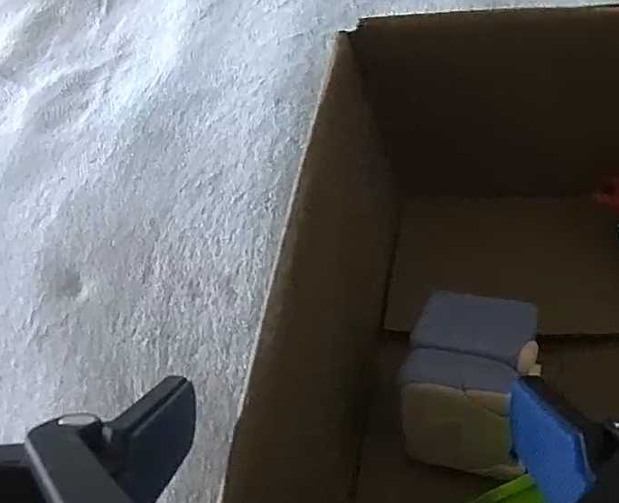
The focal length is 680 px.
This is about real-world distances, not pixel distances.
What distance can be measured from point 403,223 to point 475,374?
3.90 inches

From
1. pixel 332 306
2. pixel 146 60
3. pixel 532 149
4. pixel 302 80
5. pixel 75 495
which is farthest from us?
pixel 146 60

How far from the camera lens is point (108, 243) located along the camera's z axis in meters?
0.326

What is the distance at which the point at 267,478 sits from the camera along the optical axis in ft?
0.496

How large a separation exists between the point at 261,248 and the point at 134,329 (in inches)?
2.63

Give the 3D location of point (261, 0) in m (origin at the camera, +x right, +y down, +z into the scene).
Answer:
(-0.035, -0.177, 0.451)

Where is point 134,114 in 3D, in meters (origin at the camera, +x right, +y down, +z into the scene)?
(-0.110, -0.084, 0.402)

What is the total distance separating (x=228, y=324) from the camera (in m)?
0.274

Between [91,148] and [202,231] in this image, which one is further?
[91,148]

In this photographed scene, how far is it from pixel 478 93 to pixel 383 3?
8.20 inches

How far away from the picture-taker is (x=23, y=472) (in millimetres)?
91

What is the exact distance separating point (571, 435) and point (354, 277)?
0.118 meters

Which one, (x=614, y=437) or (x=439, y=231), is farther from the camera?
(x=439, y=231)

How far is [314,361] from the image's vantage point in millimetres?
181

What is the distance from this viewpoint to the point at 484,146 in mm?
242

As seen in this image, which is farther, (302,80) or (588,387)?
(302,80)

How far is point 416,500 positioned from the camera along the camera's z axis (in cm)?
20.3

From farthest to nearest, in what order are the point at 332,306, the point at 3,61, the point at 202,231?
the point at 3,61 → the point at 202,231 → the point at 332,306

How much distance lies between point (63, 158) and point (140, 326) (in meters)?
0.160

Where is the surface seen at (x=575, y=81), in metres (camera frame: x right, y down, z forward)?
(0.089, -0.057, 0.208)

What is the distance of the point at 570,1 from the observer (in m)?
0.348

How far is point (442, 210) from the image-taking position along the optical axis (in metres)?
0.264

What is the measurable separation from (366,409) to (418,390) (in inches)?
1.78
